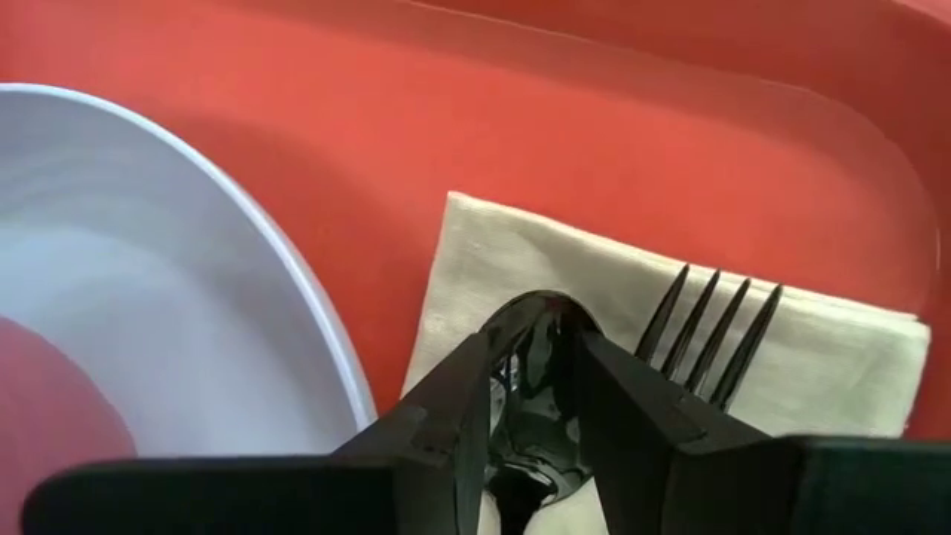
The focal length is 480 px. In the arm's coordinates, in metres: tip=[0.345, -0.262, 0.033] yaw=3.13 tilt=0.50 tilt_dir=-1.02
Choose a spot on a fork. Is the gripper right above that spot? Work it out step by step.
Fork: pixel (725, 330)
Spot straight below the gripper: (527, 351)
Error right in the picture ≈ 0.044 m
Error up in the picture ≈ 0.005 m
Picture right, in the arm's axes = (cos(yaw), sin(yaw)) = (cos(3.13), sin(3.13)) = (-1.000, 0.012)
Picture up, in the arm's axes = (-sin(yaw), cos(yaw)) = (-0.012, -1.000)
Move = error right × picture right + error up × picture up = 0.044 × (-1.000, 0.012) + 0.005 × (-0.012, -1.000) = (-0.044, -0.004) m
New position = tip + move = (0.345, -0.262) + (-0.044, -0.004) = (0.301, -0.266) m
Length of the move = √((-0.044)² + (-0.004)²) = 0.044 m
Lined up (within 0.02 m)? 0.044 ≥ 0.02, so no
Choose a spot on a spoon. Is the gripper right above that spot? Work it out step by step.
Spoon: pixel (523, 409)
Spot straight below the gripper: (527, 351)
Error right in the picture ≈ -0.002 m
Error up in the picture ≈ -0.014 m
Picture right, in the arm's axes = (cos(yaw), sin(yaw)) = (cos(3.13), sin(3.13)) = (-1.000, 0.012)
Picture up, in the arm's axes = (-sin(yaw), cos(yaw)) = (-0.012, -1.000)
Move = error right × picture right + error up × picture up = -0.002 × (-1.000, 0.012) + (-0.014) × (-0.012, -1.000) = (0.002, 0.014) m
New position = tip + move = (0.345, -0.262) + (0.002, 0.014) = (0.347, -0.248) m
Length of the move = √(0.002² + 0.014²) = 0.014 m
Lined up (within 0.02 m)? 0.014 < 0.02, so yes
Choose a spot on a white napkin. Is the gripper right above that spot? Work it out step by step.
White napkin: pixel (491, 283)
Spot straight below the gripper: (527, 351)
Error right in the picture ≈ -0.012 m
Error up in the picture ≈ 0.016 m
Picture right, in the arm's axes = (cos(yaw), sin(yaw)) = (cos(3.13), sin(3.13)) = (-1.000, 0.012)
Picture up, in the arm's axes = (-sin(yaw), cos(yaw)) = (-0.012, -1.000)
Move = error right × picture right + error up × picture up = -0.012 × (-1.000, 0.012) + 0.016 × (-0.012, -1.000) = (0.012, -0.016) m
New position = tip + move = (0.345, -0.262) + (0.012, -0.016) = (0.357, -0.278) m
Length of the move = √(0.012² + (-0.016)²) = 0.02000 m
Lined up (within 0.02 m)? 0.02000 ≥ 0.02, so no
